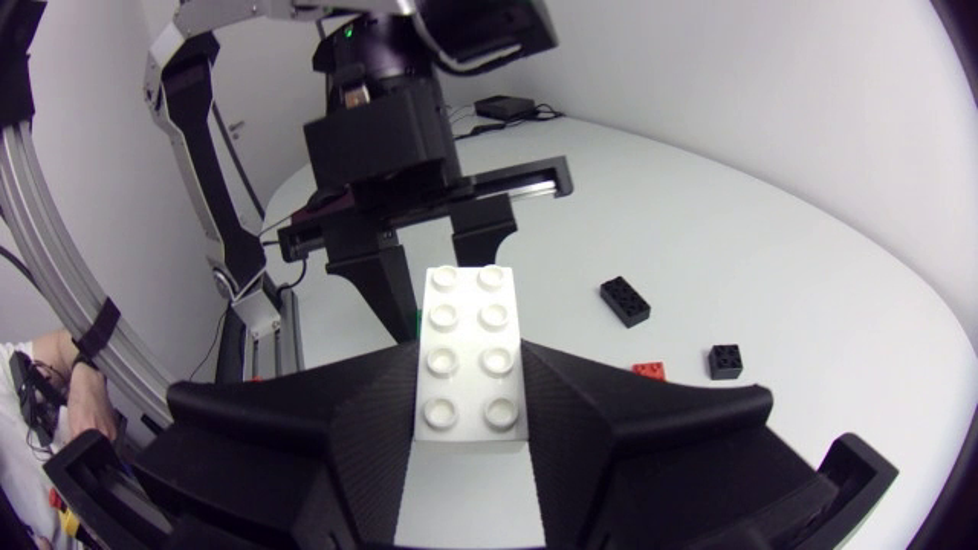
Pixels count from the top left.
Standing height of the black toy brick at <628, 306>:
2.2 cm
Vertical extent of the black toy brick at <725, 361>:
2.2 cm
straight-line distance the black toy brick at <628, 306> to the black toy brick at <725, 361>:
12.8 cm
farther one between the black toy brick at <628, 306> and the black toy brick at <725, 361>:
the black toy brick at <628, 306>
